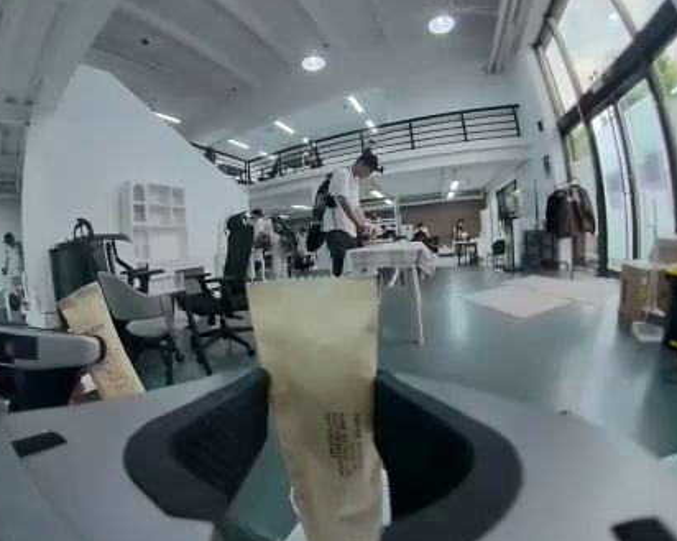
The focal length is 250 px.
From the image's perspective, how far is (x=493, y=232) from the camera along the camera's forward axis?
6.196 m

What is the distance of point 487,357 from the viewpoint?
1.451 meters

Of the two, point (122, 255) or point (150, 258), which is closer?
point (122, 255)

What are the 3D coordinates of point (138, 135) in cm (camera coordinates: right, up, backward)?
(-290.8, 194.9, -267.3)

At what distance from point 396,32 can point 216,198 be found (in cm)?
539.9

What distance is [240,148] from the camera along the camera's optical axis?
7733 millimetres

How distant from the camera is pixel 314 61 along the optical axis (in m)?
4.213

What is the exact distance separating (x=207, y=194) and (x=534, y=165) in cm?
649.4

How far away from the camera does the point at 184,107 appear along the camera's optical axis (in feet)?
20.552

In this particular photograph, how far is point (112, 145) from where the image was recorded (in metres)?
2.301

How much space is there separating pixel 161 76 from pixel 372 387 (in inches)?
332.33

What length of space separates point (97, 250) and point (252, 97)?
270.71 inches

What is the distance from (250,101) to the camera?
20.323 feet

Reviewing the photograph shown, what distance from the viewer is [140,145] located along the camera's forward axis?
8.955 feet

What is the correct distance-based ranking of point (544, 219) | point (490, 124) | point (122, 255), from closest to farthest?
point (122, 255)
point (544, 219)
point (490, 124)

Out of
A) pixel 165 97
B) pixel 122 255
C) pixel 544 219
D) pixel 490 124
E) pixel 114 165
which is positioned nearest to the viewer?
pixel 122 255

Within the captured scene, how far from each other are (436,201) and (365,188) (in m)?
2.247

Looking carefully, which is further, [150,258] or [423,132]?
[423,132]

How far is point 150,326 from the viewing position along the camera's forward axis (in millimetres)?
1137

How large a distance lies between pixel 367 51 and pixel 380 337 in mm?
6712

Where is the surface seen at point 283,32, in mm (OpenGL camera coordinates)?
(-1184, 5488, -4196)

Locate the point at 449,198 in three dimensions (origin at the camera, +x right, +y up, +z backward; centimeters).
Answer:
(326.6, 207.3, -680.2)

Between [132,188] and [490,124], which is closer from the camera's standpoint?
[132,188]
